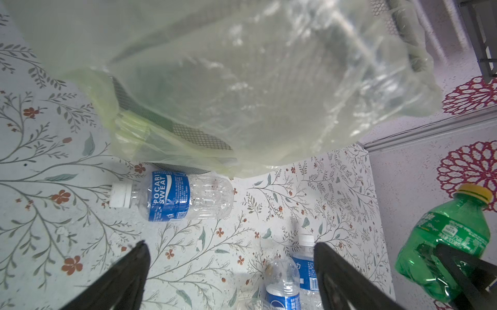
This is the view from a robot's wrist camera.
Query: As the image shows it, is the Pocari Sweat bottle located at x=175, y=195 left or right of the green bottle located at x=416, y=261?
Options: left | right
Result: left
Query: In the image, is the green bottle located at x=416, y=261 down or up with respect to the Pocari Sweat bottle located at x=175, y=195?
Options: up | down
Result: down
